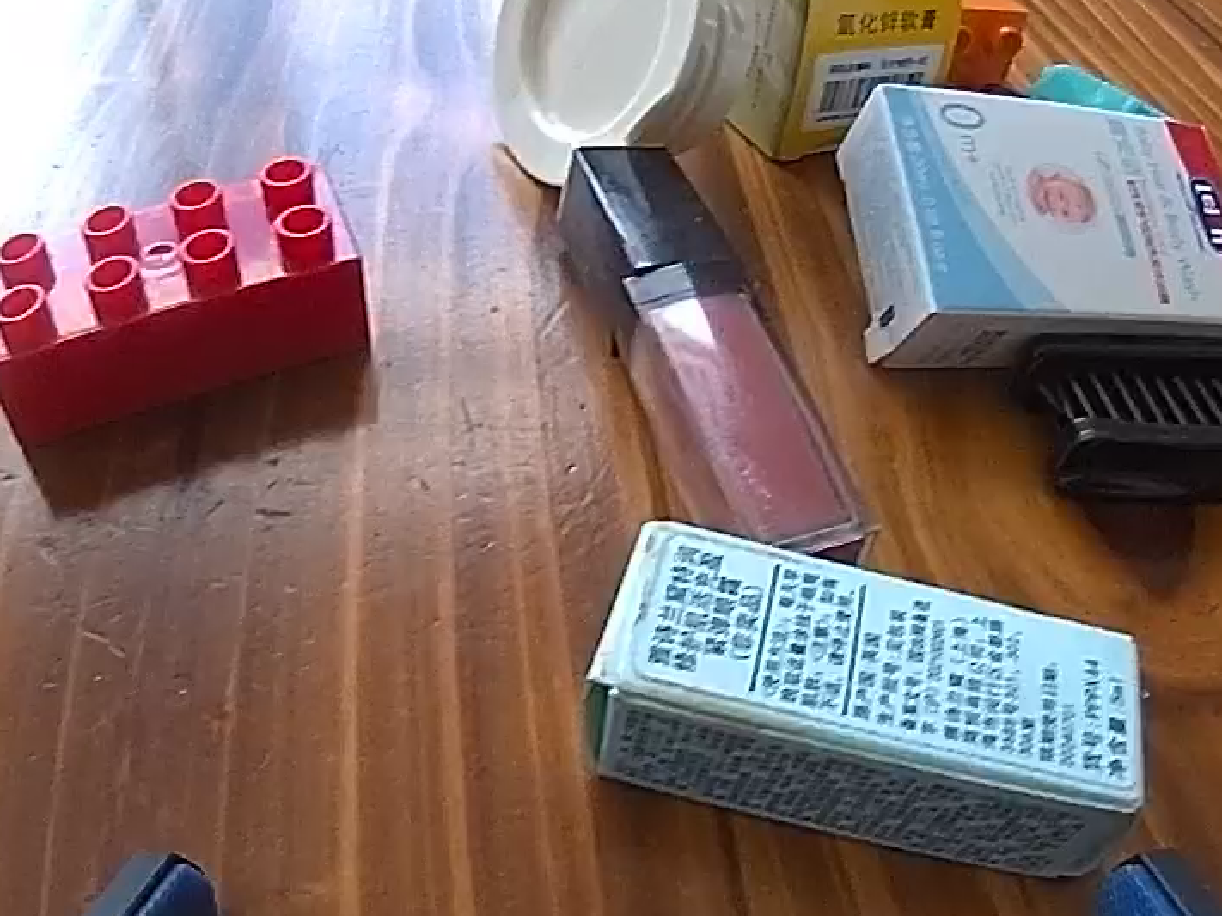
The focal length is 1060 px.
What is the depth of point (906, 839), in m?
0.12
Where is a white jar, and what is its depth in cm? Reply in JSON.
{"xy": [598, 9], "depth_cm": 19.1}
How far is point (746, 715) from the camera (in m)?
0.11
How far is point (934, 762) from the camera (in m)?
0.11
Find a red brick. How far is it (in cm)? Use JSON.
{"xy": [179, 293], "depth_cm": 15.0}
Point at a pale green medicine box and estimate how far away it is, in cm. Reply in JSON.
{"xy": [868, 722], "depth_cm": 11.3}
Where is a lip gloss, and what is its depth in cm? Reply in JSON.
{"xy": [719, 368], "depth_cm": 14.9}
